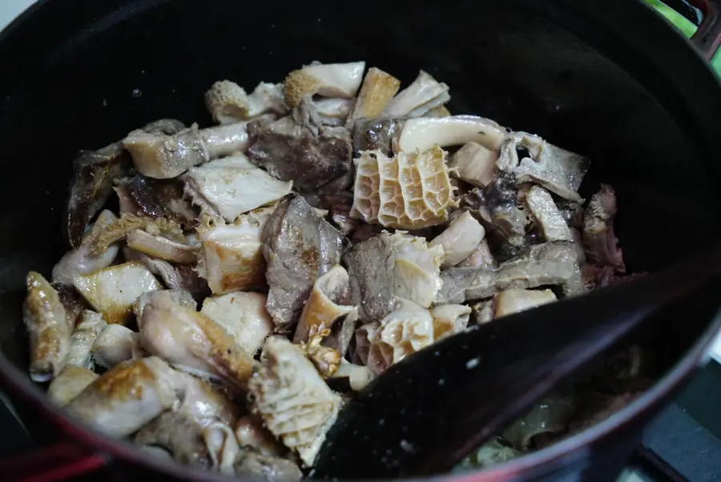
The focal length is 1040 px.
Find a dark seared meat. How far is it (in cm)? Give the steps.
Pixel: (514, 275)
Opposite edges: (439, 291), (577, 263)
Size in the image = sqrt((577 - 439)^2 + (291 - 263)^2) = 141 px
Physical size: about 4.7 cm
Depth = focal length * physical size / size in the image = 1040 * 4.7 / 141 = 34.7 cm
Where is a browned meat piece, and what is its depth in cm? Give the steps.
Pixel: (183, 148)
Opposite edges: (132, 156), (271, 118)
Size in the image = sqrt((271 - 132)^2 + (156 - 118)^2) = 144 px
Physical size: about 5.2 cm
Depth = focal length * physical size / size in the image = 1040 * 5.2 / 144 = 37.6 cm
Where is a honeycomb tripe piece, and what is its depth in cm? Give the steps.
Pixel: (293, 399)
Opposite edges: (269, 338), (314, 459)
Size in the image = sqrt((314 - 269)^2 + (459 - 338)^2) = 129 px
Physical size: about 3.7 cm
Depth = focal length * physical size / size in the image = 1040 * 3.7 / 129 = 29.8 cm
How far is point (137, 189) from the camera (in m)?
0.366
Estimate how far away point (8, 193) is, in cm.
33.0
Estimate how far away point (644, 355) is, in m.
0.318
